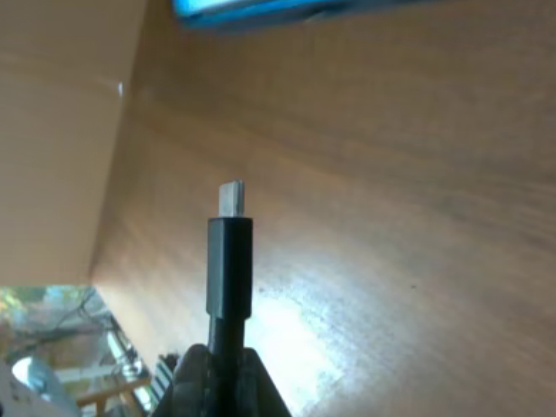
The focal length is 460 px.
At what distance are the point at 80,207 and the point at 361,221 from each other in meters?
0.630

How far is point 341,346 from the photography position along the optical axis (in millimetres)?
419

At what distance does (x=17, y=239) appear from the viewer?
79.4 centimetres

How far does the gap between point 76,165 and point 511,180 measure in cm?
72.9

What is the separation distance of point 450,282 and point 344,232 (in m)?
0.104

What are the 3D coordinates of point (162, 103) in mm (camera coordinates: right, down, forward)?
(-185, -169, 722)

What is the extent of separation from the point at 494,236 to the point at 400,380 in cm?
13.4

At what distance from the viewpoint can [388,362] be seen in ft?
1.257

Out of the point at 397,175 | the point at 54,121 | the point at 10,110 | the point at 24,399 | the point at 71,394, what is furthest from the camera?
the point at 71,394

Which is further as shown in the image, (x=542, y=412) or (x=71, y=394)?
(x=71, y=394)

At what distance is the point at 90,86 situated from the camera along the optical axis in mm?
794

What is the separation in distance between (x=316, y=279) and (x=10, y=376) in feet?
0.882

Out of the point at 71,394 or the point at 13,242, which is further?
the point at 71,394

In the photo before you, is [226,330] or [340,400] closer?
[226,330]

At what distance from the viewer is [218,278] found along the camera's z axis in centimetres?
9.1

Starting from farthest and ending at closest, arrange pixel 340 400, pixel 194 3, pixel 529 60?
1. pixel 340 400
2. pixel 529 60
3. pixel 194 3

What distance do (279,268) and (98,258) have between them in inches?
20.27

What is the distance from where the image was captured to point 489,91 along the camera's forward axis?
0.341 m

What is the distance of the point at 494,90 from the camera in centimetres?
33.9

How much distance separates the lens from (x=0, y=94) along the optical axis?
710 millimetres

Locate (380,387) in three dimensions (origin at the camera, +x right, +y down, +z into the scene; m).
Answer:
(0.082, 0.145, 0.387)

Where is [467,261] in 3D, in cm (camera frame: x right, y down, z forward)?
(13.3, 3.7, 34.4)

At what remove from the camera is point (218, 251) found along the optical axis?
3.64 inches
